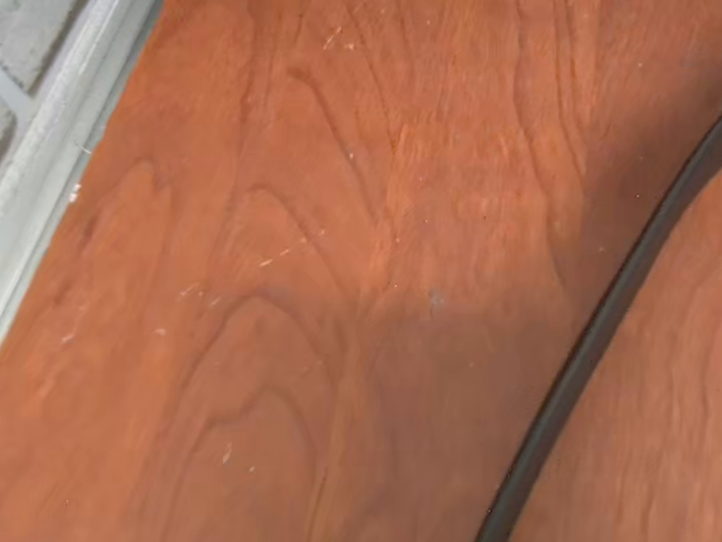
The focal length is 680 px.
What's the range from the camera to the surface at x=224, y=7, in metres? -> It's about 0.301 metres away.
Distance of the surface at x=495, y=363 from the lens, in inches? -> It's 8.3 inches away.
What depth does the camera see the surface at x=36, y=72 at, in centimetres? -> Roughly 33.0 centimetres.
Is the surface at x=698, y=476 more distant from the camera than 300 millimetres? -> Nope.
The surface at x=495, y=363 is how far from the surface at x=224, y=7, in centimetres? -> It's about 19.3 centimetres.
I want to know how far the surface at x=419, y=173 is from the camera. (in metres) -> Looks like 0.244 metres.
